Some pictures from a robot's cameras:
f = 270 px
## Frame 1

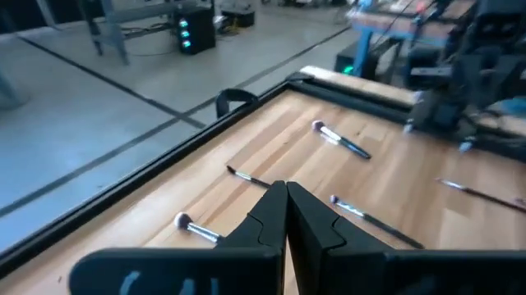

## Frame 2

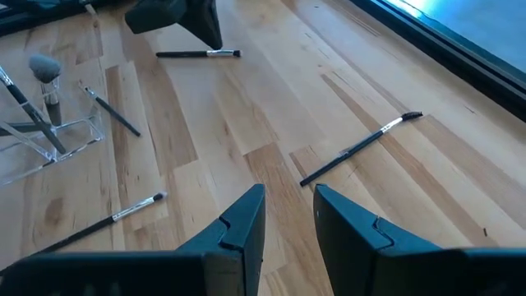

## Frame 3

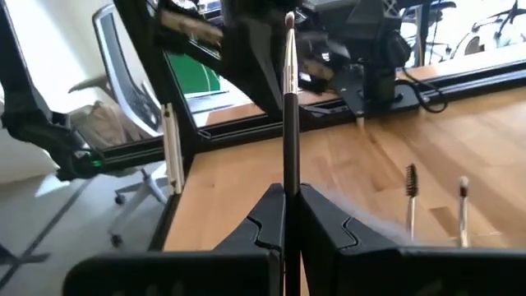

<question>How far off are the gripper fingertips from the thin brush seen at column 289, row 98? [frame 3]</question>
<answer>3.8 cm</answer>
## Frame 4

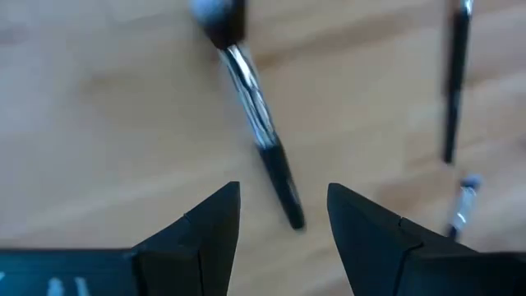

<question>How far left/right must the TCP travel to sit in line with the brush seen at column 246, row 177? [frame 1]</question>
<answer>4.3 cm left</answer>
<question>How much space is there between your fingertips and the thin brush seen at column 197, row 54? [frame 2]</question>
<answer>34.8 cm</answer>
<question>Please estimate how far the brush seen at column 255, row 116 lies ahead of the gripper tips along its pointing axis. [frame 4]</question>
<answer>2.1 cm</answer>
